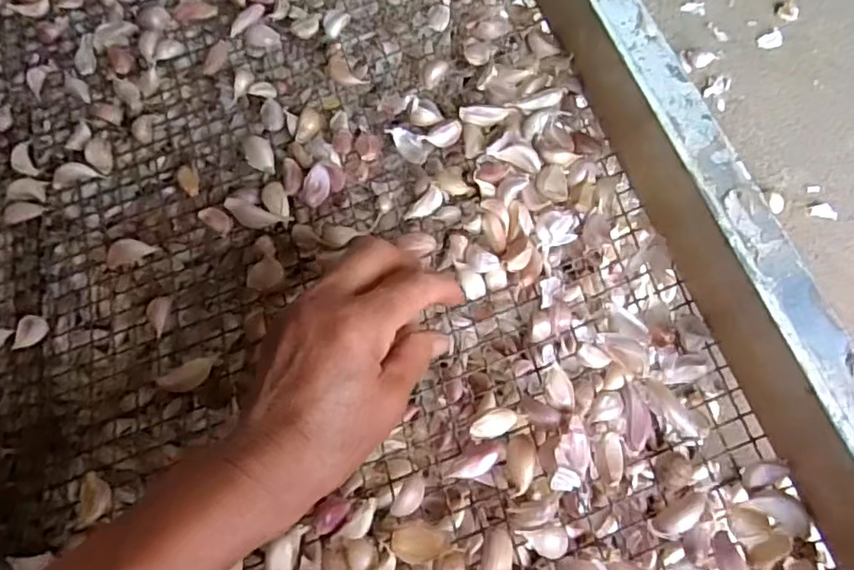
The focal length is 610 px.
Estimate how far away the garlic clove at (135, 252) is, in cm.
38.8
